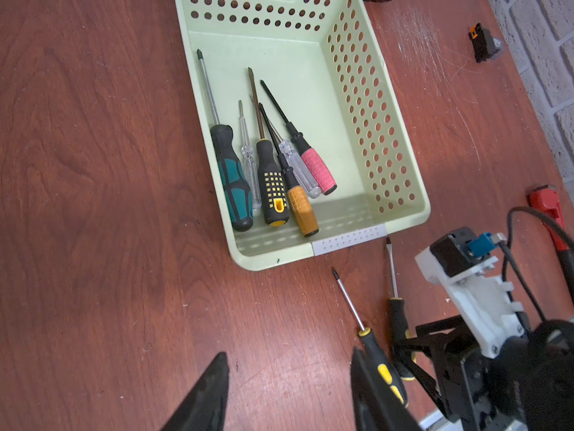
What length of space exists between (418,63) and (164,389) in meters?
0.564

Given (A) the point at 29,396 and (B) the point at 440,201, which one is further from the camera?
(B) the point at 440,201

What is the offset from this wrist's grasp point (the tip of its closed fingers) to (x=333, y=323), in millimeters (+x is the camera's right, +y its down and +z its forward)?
(50, 64, 178)

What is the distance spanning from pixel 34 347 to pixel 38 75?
23.7 cm

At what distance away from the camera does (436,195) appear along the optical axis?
1.204 ft

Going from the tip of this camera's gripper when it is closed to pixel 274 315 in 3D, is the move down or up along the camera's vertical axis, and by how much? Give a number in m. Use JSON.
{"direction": "down", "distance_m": 0.048}

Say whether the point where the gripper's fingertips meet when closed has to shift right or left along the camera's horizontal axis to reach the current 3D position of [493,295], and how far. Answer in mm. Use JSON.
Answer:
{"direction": "right", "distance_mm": 162}

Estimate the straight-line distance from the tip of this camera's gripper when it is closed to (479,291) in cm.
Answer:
17.7

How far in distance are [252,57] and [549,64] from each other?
0.654 meters

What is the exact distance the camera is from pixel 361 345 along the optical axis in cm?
27.6

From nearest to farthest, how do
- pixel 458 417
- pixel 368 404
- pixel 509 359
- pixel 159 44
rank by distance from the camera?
pixel 368 404, pixel 509 359, pixel 458 417, pixel 159 44

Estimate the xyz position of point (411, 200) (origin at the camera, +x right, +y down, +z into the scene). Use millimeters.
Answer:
(137, -15, 261)

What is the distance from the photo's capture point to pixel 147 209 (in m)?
0.245

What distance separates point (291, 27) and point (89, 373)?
1.373 feet

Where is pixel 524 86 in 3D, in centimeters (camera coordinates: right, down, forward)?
(55.8, -28.3, 55.1)

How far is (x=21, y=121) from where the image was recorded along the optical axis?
0.232 meters

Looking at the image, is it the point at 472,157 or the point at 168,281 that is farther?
the point at 472,157

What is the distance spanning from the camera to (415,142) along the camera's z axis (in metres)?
0.379

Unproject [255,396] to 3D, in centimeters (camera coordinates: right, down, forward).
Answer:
(-3.0, 16.5, 23.4)

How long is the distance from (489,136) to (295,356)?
19.73 inches

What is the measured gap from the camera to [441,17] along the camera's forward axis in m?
0.485

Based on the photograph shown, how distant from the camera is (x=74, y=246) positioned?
221 mm

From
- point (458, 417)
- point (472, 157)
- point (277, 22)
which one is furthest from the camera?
point (472, 157)

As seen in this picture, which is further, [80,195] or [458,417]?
[80,195]

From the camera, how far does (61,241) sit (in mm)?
219

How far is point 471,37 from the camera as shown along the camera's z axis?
501 mm

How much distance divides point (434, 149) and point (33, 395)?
0.536m
